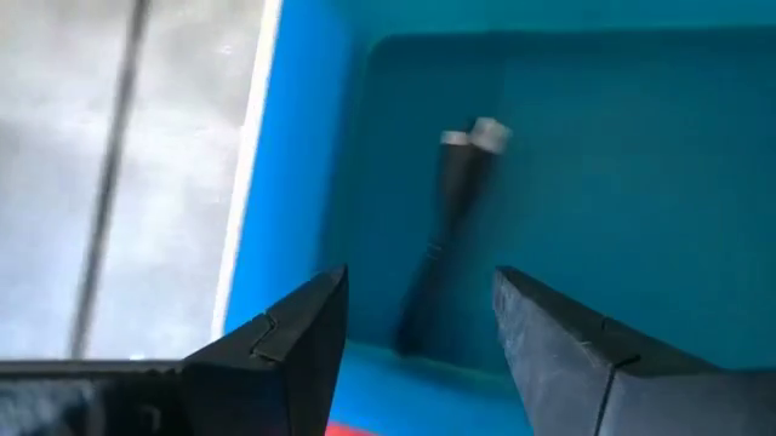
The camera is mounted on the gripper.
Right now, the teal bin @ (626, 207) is 11 cm from the gripper tips.
